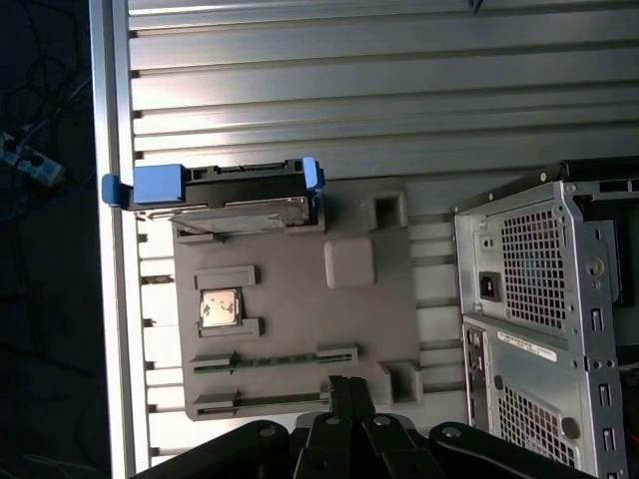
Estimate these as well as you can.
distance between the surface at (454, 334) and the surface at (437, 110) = 21.5 centimeters
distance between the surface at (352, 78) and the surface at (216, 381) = 31.4 centimeters
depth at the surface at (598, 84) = 38.3 centimeters
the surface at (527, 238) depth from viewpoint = 27.0 centimeters
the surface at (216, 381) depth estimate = 36.0 centimeters
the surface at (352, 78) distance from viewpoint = 38.1 centimeters
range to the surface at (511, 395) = 27.7 centimeters
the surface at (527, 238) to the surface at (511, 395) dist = 11.2 centimeters
